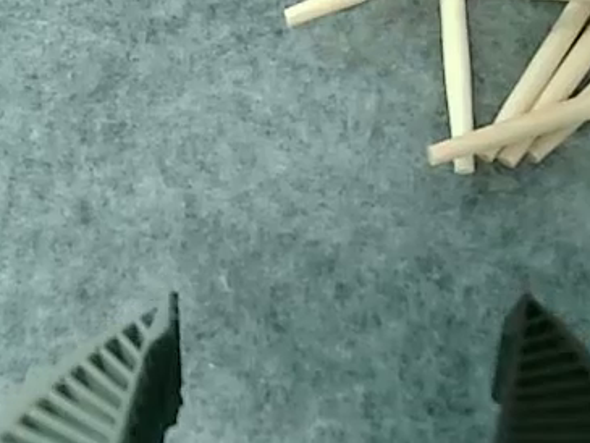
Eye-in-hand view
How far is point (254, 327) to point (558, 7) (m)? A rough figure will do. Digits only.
0.09

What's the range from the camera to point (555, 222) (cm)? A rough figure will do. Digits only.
14

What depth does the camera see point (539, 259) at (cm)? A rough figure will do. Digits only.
14

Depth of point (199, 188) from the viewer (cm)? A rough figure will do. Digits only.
15

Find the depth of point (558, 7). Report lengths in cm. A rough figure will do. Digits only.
15

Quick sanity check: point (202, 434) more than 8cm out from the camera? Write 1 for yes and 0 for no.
1

